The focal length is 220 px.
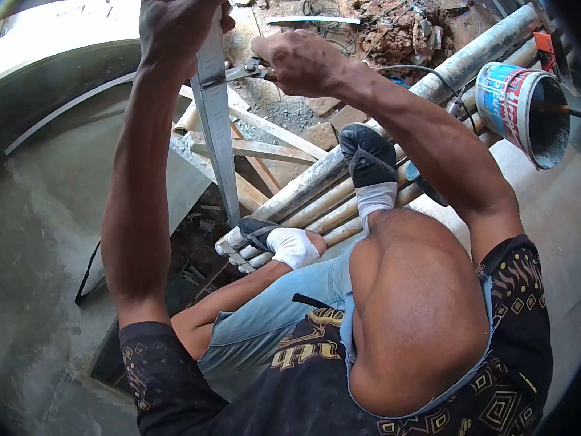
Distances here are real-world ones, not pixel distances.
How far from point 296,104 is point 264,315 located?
1.79 metres

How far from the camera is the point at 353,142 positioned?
42.5 cm

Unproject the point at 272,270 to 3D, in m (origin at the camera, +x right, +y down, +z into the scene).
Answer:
(-0.040, 0.120, 0.501)

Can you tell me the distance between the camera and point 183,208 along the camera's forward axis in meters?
1.10

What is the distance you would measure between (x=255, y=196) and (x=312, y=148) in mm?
541

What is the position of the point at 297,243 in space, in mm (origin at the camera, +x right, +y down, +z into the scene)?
(18, 65, 555)

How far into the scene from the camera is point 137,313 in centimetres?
17.8

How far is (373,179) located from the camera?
44.3 cm

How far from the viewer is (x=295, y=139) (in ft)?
3.47

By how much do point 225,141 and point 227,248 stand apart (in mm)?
463

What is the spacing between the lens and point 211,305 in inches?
14.97

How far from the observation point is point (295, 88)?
244mm

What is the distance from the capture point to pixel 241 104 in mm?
1785

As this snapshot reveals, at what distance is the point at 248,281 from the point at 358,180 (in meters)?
0.32

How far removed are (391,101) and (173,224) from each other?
1.06m

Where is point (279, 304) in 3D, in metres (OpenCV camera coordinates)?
(-0.019, 0.163, 0.401)

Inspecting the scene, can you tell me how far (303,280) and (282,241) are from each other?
0.15 m

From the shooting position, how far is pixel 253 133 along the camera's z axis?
1951 mm
